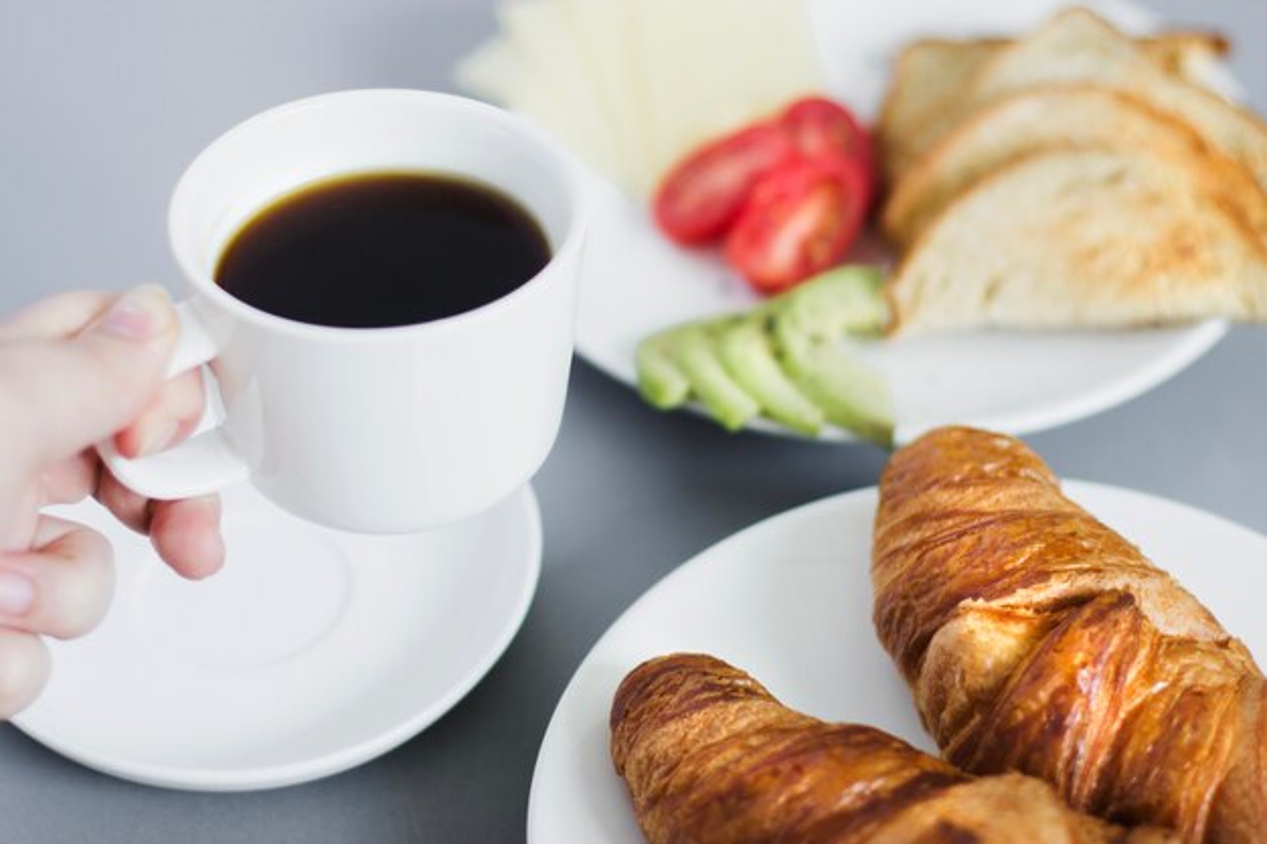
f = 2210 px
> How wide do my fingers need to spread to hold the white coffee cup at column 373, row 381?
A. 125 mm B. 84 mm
B
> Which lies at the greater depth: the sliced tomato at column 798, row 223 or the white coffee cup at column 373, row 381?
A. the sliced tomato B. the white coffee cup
A
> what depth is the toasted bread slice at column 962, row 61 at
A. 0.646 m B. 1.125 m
A
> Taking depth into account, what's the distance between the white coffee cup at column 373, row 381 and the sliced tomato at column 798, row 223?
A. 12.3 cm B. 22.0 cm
B
